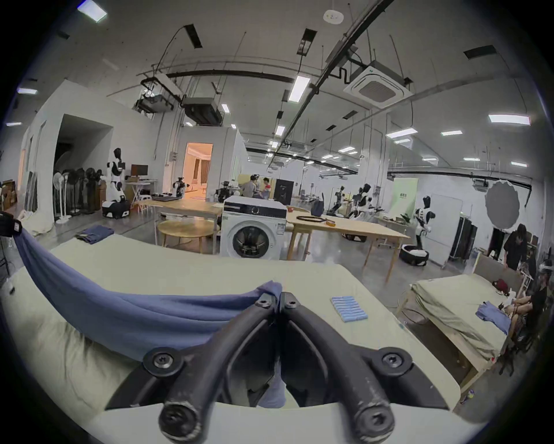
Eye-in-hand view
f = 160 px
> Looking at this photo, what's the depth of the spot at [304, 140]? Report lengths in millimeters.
9038 mm
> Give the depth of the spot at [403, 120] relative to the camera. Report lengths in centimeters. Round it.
478 cm
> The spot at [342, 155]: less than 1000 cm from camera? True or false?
true
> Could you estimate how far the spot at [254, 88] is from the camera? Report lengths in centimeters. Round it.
553 cm
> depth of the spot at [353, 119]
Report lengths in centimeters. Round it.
669 cm
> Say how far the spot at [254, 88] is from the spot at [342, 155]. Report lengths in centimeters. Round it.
567 cm
